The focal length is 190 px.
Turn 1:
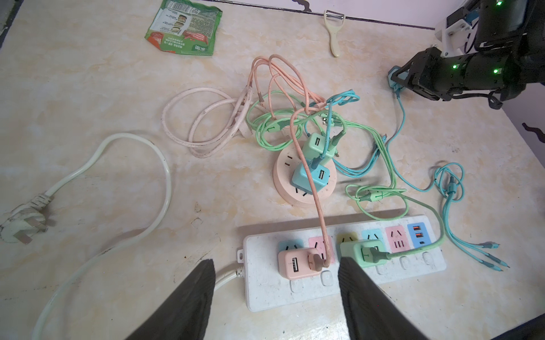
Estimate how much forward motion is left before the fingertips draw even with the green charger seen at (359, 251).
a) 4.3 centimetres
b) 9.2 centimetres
b) 9.2 centimetres
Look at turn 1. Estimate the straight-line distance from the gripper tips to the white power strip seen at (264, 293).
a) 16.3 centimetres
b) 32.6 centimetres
a) 16.3 centimetres
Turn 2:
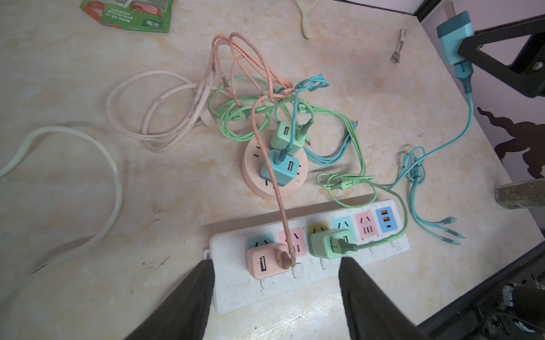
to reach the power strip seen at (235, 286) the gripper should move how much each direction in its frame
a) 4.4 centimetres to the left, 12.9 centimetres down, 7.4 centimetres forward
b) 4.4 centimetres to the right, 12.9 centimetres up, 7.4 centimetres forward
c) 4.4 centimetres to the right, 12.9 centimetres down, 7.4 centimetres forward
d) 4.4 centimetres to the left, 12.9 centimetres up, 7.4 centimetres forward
a) 4.4 centimetres to the left, 12.9 centimetres down, 7.4 centimetres forward
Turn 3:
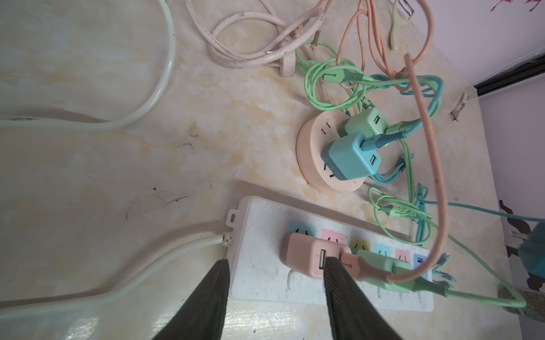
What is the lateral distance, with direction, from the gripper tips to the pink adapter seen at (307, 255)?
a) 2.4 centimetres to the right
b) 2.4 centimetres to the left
a) 2.4 centimetres to the right
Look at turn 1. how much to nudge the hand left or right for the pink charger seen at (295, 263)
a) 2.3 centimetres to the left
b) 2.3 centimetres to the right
b) 2.3 centimetres to the right
